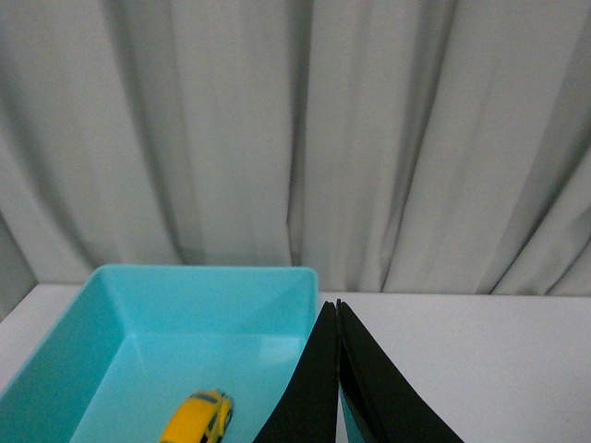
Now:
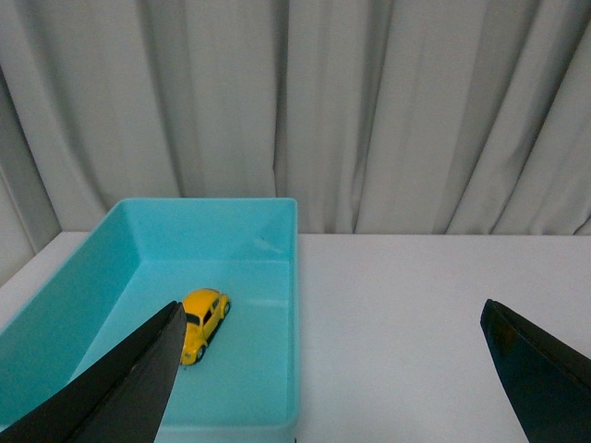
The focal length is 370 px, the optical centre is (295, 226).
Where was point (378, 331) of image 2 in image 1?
hidden
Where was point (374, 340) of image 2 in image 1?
hidden
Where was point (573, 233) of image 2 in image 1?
out of view
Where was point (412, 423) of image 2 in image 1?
out of view
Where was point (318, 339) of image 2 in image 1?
hidden
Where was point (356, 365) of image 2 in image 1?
hidden
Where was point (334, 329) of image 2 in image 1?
hidden
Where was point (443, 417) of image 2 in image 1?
out of view
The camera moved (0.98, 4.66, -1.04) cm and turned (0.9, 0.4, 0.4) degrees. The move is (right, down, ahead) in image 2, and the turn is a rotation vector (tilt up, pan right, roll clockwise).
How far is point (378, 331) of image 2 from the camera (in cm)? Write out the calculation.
Match in image 1: hidden, so can't triangulate
Estimated depth ≈ 43.1 cm
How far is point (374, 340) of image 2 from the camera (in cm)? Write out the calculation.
Match in image 1: hidden, so can't triangulate
Estimated depth ≈ 42.0 cm
